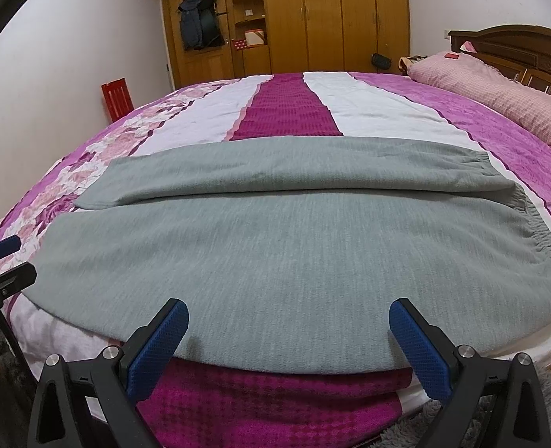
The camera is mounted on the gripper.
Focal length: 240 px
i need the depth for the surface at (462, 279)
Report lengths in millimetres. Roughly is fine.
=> about 127mm
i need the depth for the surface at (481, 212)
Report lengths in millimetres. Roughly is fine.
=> about 172mm
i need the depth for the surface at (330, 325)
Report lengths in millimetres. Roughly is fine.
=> about 122mm
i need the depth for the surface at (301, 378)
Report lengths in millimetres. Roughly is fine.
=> about 106mm
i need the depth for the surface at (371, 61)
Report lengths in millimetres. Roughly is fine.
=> about 2149mm
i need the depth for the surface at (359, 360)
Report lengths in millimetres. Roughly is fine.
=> about 104mm
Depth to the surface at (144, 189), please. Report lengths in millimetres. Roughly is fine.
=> about 258mm
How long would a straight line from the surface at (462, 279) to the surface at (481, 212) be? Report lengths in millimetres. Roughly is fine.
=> about 97mm
